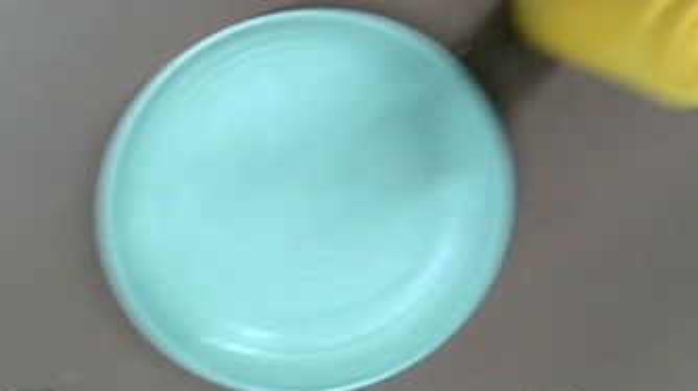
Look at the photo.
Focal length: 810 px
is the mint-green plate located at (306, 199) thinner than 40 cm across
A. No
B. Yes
B
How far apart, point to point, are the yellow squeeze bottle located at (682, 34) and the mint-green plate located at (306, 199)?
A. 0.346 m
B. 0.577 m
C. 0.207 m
C
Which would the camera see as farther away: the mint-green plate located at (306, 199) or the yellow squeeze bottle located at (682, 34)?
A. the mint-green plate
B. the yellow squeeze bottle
A
